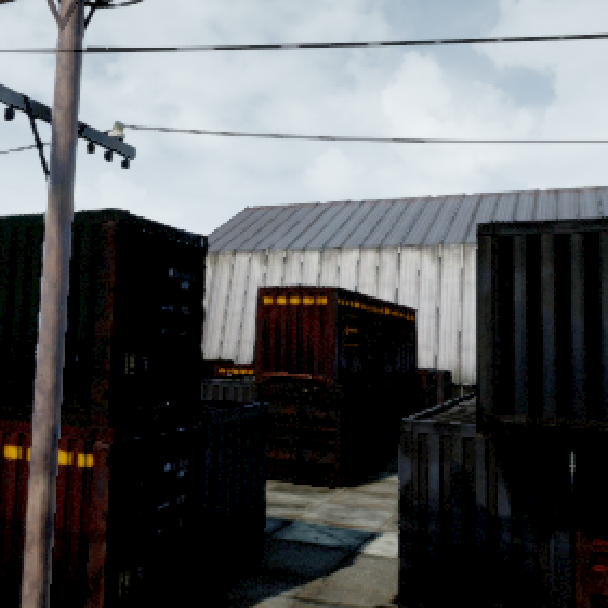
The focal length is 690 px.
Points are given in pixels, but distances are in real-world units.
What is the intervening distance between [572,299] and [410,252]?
131ft

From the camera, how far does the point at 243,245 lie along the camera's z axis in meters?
55.0

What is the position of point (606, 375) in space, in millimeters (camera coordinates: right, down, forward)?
(3912, 891, 9387)

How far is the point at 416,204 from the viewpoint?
58.8 meters

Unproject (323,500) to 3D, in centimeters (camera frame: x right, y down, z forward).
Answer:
(46, 530, 1927)

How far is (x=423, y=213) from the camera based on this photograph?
56201 mm

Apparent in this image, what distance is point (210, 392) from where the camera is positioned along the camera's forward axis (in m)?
22.4

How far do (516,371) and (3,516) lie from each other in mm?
7520

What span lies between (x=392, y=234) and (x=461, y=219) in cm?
556

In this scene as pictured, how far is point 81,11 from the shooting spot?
18.5ft

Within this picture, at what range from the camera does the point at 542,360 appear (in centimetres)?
967

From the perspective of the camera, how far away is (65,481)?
9461 mm

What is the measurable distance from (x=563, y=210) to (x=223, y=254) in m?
25.5

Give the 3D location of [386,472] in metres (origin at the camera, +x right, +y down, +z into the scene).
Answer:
(2.69, 5.61, 23.99)

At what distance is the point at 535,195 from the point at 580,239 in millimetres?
49427

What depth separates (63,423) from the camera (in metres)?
9.48

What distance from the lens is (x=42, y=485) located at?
211 inches
